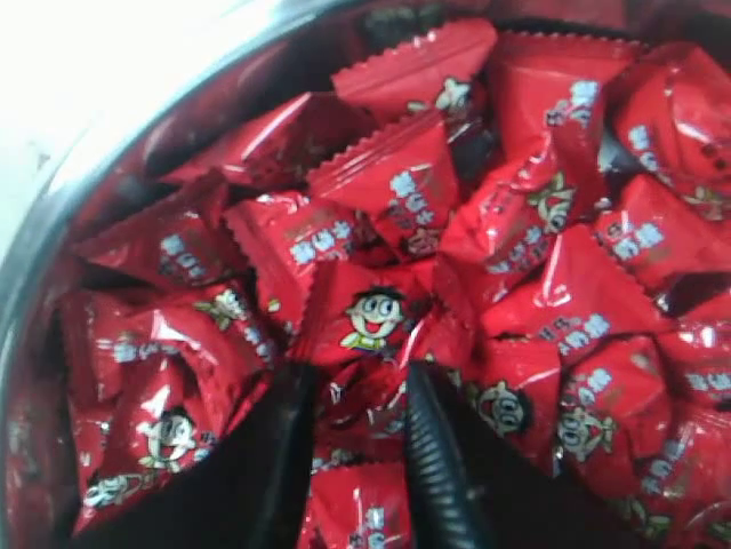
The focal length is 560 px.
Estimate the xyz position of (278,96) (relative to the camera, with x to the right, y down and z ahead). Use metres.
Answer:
(-0.018, -0.032, 0.119)

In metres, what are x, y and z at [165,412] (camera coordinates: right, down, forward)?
(-0.047, 0.038, 0.134)

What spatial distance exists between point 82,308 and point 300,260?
2.00 inches

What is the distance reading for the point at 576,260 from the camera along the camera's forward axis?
11.9 centimetres

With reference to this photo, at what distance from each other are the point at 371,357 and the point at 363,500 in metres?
0.033

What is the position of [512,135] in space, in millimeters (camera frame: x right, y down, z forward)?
(30, -23, 114)

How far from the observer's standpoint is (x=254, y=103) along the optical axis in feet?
0.388

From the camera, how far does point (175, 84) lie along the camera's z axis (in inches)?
4.27

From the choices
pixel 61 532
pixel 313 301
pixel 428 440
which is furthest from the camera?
pixel 61 532

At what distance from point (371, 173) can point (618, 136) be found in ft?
0.173

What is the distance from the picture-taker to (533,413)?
0.127 metres

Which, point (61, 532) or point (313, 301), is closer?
point (313, 301)

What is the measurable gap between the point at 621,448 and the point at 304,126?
0.319ft

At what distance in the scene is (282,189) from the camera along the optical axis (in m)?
0.123

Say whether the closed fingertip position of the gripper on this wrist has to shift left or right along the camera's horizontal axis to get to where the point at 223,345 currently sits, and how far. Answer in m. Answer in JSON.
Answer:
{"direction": "left", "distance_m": 0.029}

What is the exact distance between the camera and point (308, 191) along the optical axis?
0.122 m

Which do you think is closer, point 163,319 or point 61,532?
point 163,319

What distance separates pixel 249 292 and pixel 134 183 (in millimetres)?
35

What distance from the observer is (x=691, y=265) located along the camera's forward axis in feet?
0.382

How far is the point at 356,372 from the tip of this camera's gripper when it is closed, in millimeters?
11

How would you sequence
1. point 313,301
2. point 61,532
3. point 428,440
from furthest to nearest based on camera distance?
point 61,532
point 313,301
point 428,440

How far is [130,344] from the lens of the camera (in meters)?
0.132

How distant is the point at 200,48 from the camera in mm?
106

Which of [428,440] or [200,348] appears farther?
[200,348]

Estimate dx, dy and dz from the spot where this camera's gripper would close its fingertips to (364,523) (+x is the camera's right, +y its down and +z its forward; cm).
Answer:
(0.1, 3.0, 1.0)

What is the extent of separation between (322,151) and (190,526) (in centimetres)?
8.0

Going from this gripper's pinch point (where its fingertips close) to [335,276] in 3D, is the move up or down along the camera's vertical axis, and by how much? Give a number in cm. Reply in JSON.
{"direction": "up", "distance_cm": 2.7}
